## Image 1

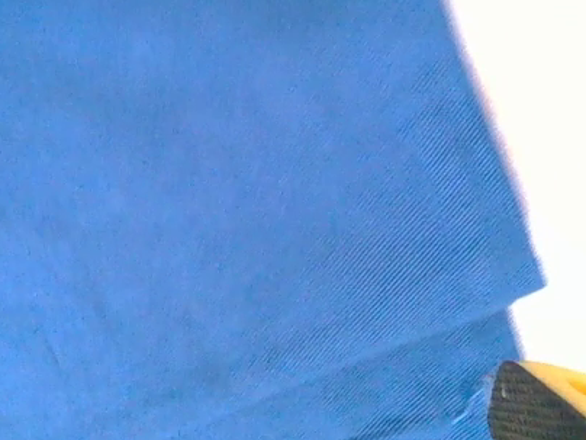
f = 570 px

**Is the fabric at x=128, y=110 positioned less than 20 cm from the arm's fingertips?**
Yep

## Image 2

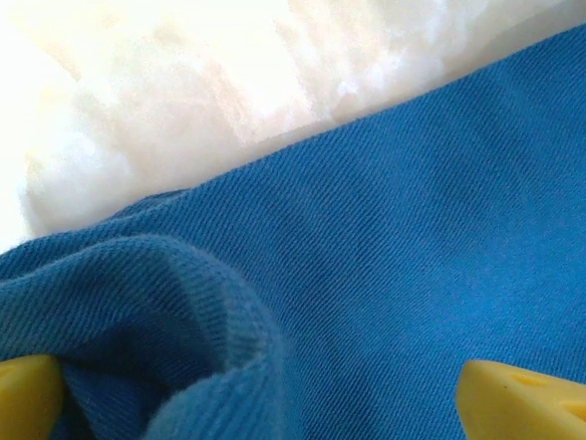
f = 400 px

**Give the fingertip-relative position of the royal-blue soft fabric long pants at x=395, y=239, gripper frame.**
4.4 cm to the right, then 1.3 cm up, then 4.6 cm forward

